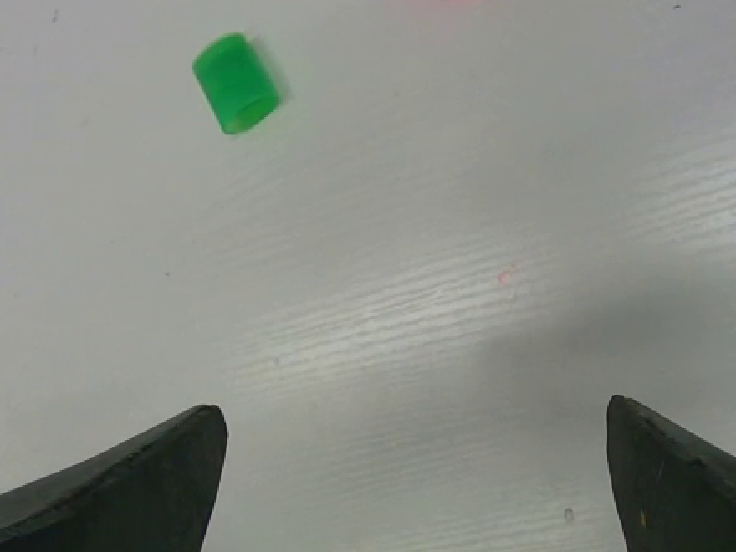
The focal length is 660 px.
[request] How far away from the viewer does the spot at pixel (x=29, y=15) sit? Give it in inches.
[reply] I'd say 13.0 inches.
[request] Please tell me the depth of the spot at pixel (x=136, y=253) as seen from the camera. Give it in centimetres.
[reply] Around 30.8 centimetres.
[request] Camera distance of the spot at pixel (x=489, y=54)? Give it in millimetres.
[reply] Somewhere near 241 millimetres.
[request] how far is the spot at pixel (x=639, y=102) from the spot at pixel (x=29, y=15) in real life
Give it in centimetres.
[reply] Estimated: 27.7 centimetres.
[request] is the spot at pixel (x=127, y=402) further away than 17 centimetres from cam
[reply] yep
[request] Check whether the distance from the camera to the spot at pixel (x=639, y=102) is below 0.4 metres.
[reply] yep
